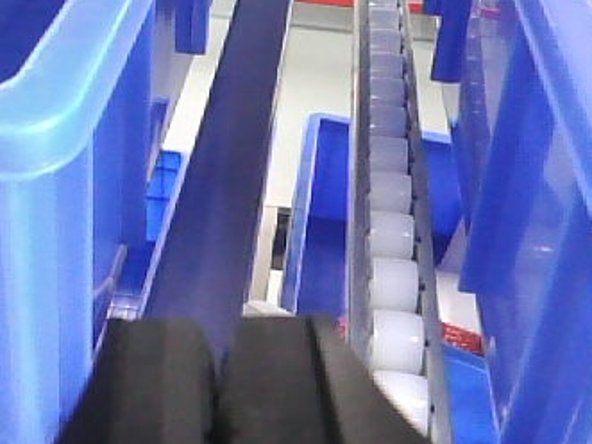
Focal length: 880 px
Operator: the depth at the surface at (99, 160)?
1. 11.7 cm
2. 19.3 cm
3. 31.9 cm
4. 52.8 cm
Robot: 3.
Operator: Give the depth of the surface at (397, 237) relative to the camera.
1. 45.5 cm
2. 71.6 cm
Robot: 1.
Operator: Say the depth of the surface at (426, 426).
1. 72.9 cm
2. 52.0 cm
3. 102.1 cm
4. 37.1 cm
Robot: 4.
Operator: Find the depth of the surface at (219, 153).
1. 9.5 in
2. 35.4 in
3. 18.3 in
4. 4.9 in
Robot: 3.
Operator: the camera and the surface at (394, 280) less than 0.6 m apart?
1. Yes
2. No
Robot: 1.
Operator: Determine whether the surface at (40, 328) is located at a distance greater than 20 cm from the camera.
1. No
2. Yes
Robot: 2.
